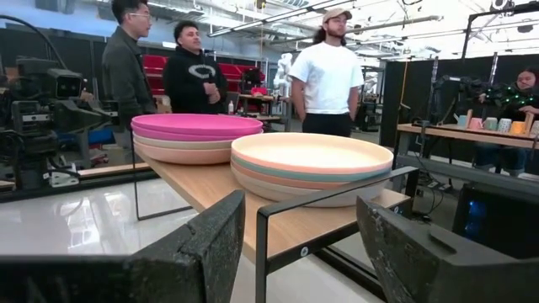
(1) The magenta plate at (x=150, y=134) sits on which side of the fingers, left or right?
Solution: Confirmed: left.
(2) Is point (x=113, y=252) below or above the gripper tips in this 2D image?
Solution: In the 2D image, point (x=113, y=252) is below the gripper tips.
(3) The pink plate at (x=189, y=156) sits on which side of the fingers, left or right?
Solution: Confirmed: left.
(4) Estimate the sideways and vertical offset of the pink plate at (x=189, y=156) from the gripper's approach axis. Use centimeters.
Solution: To center the pink plate at (x=189, y=156) on the tool axis, the gripper moves 11.2 cm left and 6.9 cm down.
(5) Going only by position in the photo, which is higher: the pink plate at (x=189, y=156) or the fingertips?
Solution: The pink plate at (x=189, y=156) is higher in the photo.
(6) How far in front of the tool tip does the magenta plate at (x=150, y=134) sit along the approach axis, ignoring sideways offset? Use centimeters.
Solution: About 23.5 cm, forward only.
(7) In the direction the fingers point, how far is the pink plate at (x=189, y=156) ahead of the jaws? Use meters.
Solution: 0.224 m forward.
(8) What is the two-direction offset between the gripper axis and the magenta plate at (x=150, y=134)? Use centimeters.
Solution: Move the gripper 16.3 cm left and 4.3 cm down.
